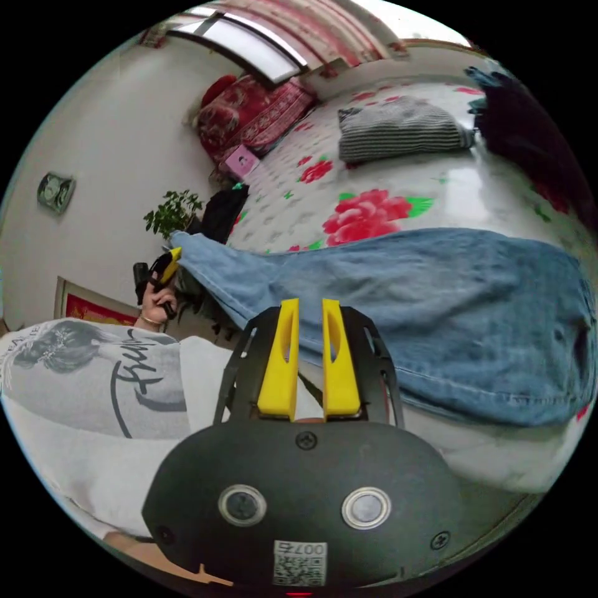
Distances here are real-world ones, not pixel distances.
### How far from the spot at pixel column 326, row 164 is the spot at pixel column 282, row 230? Answer in a sentence.
In the real scene, the spot at pixel column 282, row 230 and the spot at pixel column 326, row 164 are separated by 12.9 inches, point to point.

### How far from the spot at pixel column 427, row 178 is the spot at pixel column 202, row 172? Answer in a sentence.
In the real scene, the spot at pixel column 202, row 172 and the spot at pixel column 427, row 178 are separated by 71.9 inches, point to point.

### How far from the spot at pixel column 252, row 238 is the spot at pixel column 421, row 281? Answer in a sentence.
In the real scene, the spot at pixel column 421, row 281 and the spot at pixel column 252, row 238 are separated by 23.6 inches, point to point.

### What's the depth of the spot at pixel column 427, row 178 in this frame? Answer in a sentence.
The spot at pixel column 427, row 178 is at a depth of 10.7 inches.

### camera to the spot at pixel column 202, row 172 distance pls
Answer in a sentence.
The spot at pixel column 202, row 172 lies at roughly 48.9 inches from the camera.

